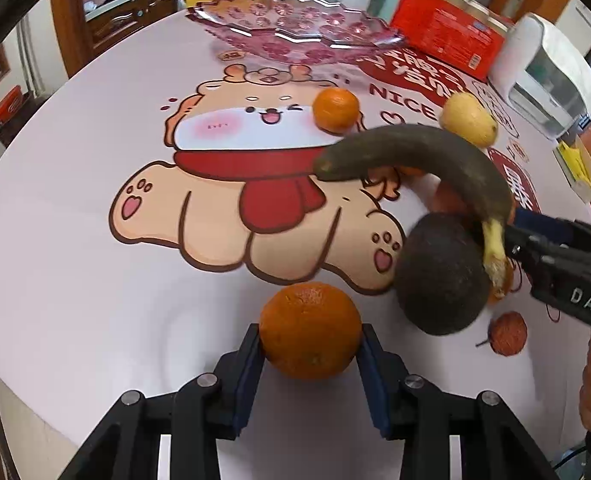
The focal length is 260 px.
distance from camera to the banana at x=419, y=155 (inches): 5.7
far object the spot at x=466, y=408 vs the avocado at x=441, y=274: avocado at x=441, y=274
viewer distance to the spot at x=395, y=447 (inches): 4.3
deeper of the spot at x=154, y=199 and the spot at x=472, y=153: spot at x=154, y=199
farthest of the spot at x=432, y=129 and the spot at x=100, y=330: spot at x=432, y=129
